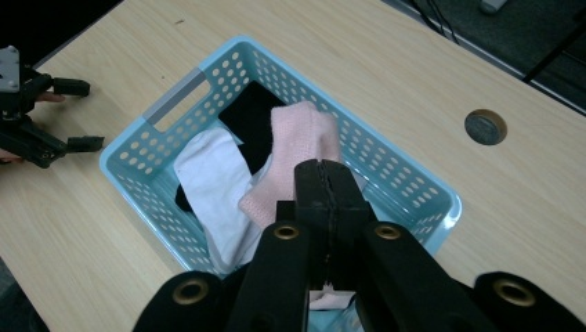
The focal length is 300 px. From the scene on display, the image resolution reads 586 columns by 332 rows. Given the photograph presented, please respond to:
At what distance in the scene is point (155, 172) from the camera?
1.208 ft

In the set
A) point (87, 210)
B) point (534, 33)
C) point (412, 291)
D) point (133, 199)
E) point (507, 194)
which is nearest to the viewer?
point (412, 291)

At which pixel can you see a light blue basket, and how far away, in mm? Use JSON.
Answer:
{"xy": [407, 181], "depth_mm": 301}

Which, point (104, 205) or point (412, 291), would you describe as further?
point (104, 205)

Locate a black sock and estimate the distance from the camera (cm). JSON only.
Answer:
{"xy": [250, 116], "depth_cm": 38.5}

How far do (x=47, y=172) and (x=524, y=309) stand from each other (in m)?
0.498

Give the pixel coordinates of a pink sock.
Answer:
(300, 155)

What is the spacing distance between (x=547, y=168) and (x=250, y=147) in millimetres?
346

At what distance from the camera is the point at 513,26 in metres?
1.120

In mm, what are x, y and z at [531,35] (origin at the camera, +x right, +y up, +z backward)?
(883, 482, -1102)

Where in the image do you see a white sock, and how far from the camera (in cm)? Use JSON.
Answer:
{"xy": [210, 174], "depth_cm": 35.9}

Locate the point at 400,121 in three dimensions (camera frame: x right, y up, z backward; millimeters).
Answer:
(135, 56, -377)

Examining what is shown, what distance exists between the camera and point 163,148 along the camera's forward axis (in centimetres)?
35.4

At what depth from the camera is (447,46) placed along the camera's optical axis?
40.4 centimetres

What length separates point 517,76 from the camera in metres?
1.056

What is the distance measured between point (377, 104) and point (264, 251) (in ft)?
1.166

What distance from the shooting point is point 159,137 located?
0.339m

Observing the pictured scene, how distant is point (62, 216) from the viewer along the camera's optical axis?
37.2 centimetres

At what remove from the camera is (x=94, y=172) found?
38.7 cm

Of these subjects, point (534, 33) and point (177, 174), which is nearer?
point (177, 174)

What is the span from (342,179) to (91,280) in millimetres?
374
